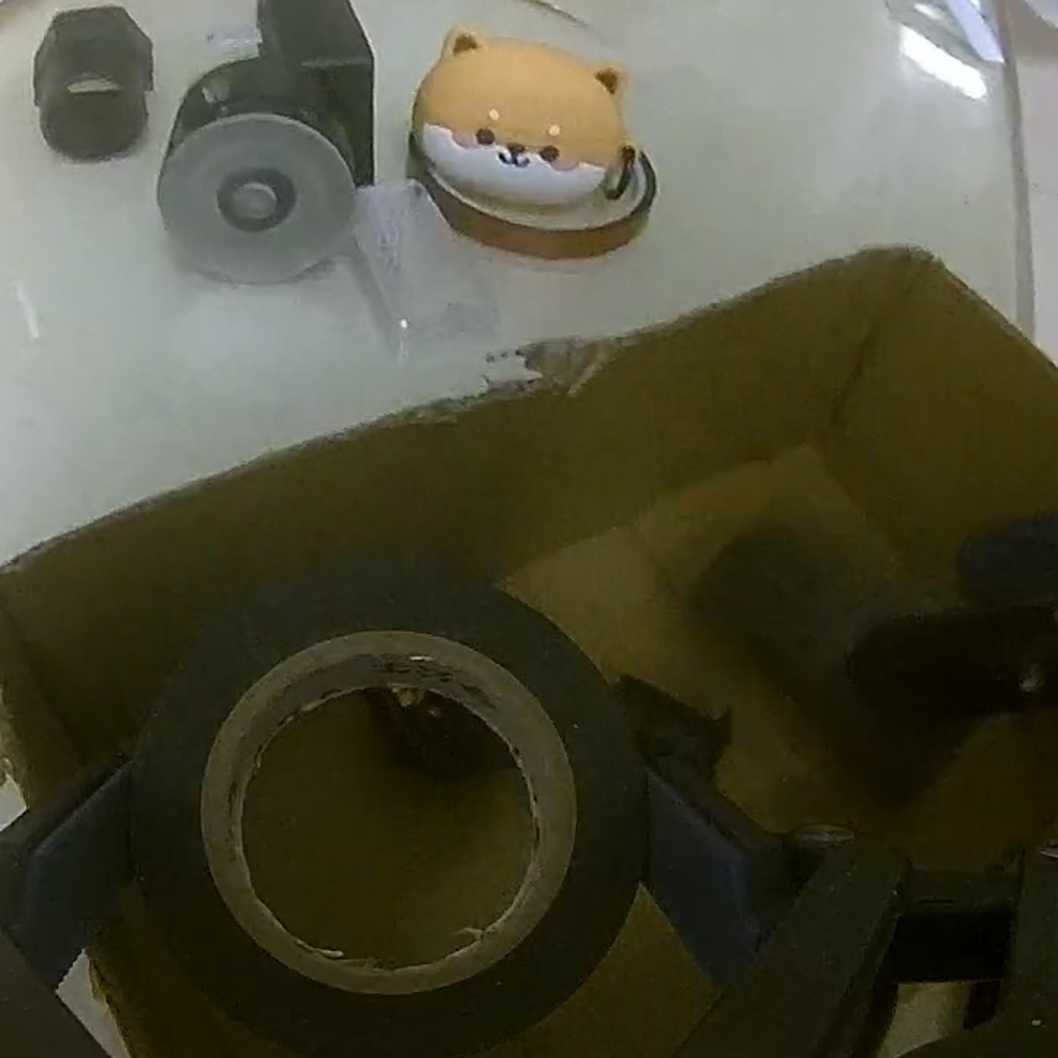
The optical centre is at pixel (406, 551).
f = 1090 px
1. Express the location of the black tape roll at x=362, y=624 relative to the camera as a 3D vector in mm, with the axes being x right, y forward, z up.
(-3, 150, -14)
